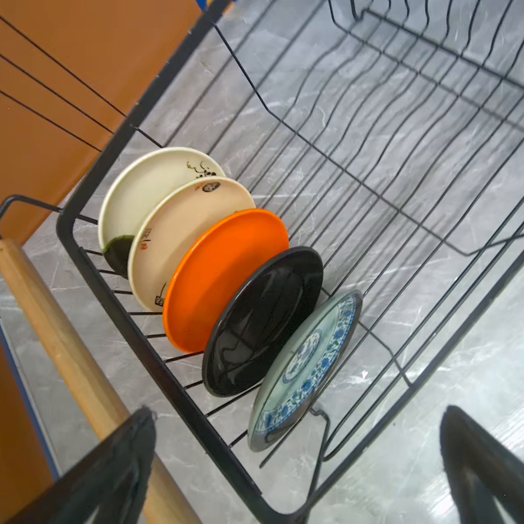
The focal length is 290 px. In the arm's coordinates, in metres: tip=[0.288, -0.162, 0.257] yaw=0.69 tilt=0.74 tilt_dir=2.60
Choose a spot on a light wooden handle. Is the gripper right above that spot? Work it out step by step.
Light wooden handle: at (167, 506)
Where the gripper would land: (358, 357)
Offset right in the image ≈ -0.086 m
Offset up in the image ≈ -0.056 m
Image right, in the arm's axes = (cos(yaw), sin(yaw)) = (cos(0.69), sin(0.69)) = (0.771, 0.637)
Image up, in the arm's axes = (-sin(yaw), cos(yaw)) = (-0.637, 0.771)
Move = offset right × image right + offset up × image up = -0.086 × (0.771, 0.637) + (-0.056) × (-0.637, 0.771) = (-0.031, -0.098) m
Target = tip + move = (0.288, -0.162) + (-0.031, -0.098) = (0.257, -0.260) m
Length of the move = √((-0.031)² + (-0.098)²) = 0.103 m
Lined up (within 0.02 m)? 0.103 ≥ 0.02, so no
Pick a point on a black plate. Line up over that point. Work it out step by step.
Black plate: at (272, 304)
Where the gripper would land: (358, 357)
Offset right in the image ≈ -0.066 m
Offset up in the image ≈ 0.049 m
Image right, in the arm's axes = (cos(yaw), sin(yaw)) = (cos(0.69), sin(0.69)) = (0.771, 0.637)
Image up, in the arm's axes = (-sin(yaw), cos(yaw)) = (-0.637, 0.771)
Move = offset right × image right + offset up × image up = -0.066 × (0.771, 0.637) + 0.049 × (-0.637, 0.771) = (-0.082, -0.004) m
Target = tip + move = (0.288, -0.162) + (-0.082, -0.004) = (0.206, -0.166) m
Length of the move = √((-0.082)² + (-0.004)²) = 0.082 m
Lined up before the move (within 0.02 m)? 0.082 ≥ 0.02, so no
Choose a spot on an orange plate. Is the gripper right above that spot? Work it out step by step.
Orange plate: at (249, 237)
Where the gripper would land: (358, 357)
Offset right in the image ≈ -0.091 m
Offset up in the image ≈ 0.110 m
Image right, in the arm's axes = (cos(yaw), sin(yaw)) = (cos(0.69), sin(0.69)) = (0.771, 0.637)
Image up, in the arm's axes = (-sin(yaw), cos(yaw)) = (-0.637, 0.771)
Move = offset right × image right + offset up × image up = -0.091 × (0.771, 0.637) + 0.110 × (-0.637, 0.771) = (-0.140, 0.027) m
Target = tip + move = (0.288, -0.162) + (-0.140, 0.027) = (0.148, -0.135) m
Length of the move = √((-0.140)² + 0.027²) = 0.143 m
Lined up (within 0.02 m)? 0.143 ≥ 0.02, so no
